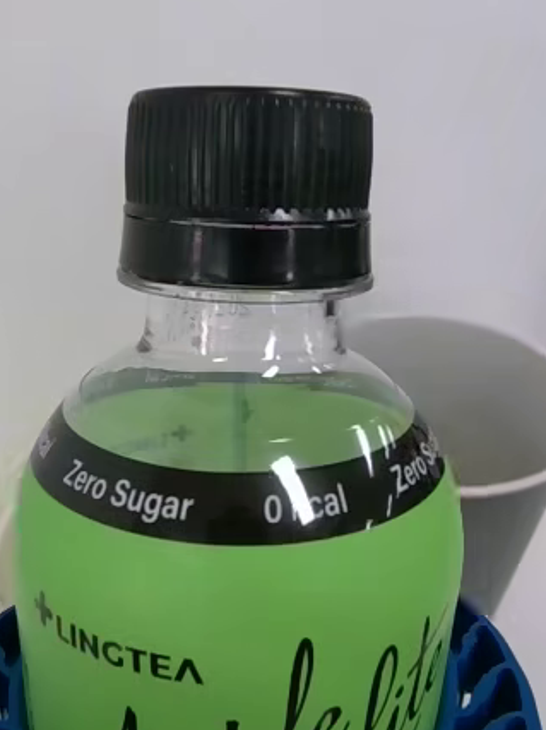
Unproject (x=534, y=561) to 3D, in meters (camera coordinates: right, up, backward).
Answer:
(0.238, -0.178, -0.620)

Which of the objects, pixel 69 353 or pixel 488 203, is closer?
pixel 69 353

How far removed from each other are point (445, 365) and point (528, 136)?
0.757 feet

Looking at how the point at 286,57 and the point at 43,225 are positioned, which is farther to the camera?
the point at 286,57

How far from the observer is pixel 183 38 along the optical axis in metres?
0.378

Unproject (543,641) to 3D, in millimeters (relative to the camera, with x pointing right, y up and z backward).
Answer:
(220, -226, -554)

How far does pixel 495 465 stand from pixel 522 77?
326mm

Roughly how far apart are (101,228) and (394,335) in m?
0.272

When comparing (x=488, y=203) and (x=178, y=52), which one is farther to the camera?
(x=488, y=203)

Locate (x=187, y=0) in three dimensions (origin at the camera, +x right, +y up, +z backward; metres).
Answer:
(-0.048, 0.202, -0.371)

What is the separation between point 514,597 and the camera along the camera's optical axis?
588 millimetres

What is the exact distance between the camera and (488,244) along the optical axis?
655mm

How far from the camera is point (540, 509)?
0.434 m

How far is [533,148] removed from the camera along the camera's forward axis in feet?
2.077

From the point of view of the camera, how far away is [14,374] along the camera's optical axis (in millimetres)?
387

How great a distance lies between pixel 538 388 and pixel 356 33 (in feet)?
0.926

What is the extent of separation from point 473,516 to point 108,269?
0.863 ft

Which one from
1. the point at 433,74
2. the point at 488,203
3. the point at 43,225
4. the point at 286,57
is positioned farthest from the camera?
the point at 488,203

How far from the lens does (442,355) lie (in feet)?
1.856

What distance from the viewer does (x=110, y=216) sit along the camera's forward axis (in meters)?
0.390

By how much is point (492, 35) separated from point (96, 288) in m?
0.373

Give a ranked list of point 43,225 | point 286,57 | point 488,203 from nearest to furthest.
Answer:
point 43,225
point 286,57
point 488,203

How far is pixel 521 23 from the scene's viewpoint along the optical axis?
1.795 ft
